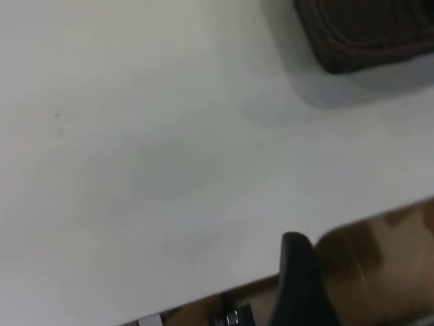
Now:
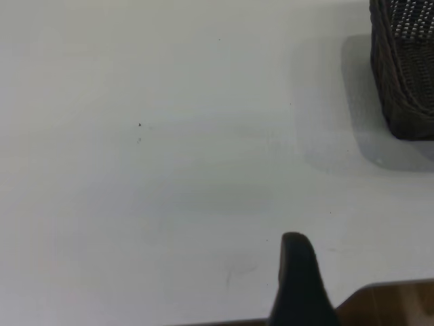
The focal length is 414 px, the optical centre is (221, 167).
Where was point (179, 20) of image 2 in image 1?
out of view
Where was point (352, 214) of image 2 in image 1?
[300, 162]
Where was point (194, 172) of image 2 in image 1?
[133, 154]
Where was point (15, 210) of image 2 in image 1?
out of view
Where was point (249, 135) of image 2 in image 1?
[182, 102]
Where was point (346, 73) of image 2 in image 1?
[268, 13]
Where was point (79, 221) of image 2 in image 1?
[22, 233]
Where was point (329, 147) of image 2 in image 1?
[265, 97]
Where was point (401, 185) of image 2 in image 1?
[341, 121]
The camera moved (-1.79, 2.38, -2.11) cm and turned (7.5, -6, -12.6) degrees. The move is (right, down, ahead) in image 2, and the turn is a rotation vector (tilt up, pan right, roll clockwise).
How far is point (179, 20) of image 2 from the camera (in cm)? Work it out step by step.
In image 1: out of view, so can't triangulate
Depth ~ 58.1 cm
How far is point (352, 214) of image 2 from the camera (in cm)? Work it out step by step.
In image 1: (300, 162)
Lens distortion: small
Without the rotation = (300, 162) rotated by (-7.5, 6, 12.6) degrees = (340, 240)
Disparity in y = 240 - 214 = 26 px
Pixels from centre = 240 - 167 = 73 px
Depth = (focal length * move down - pixels from centre * move ahead) / disparity = (414 * 2.38 - 73 * (-2.11)) / 26 = (985.32 - (-154.03)) / 26 = 1139.35 / 26 = 43.8 cm
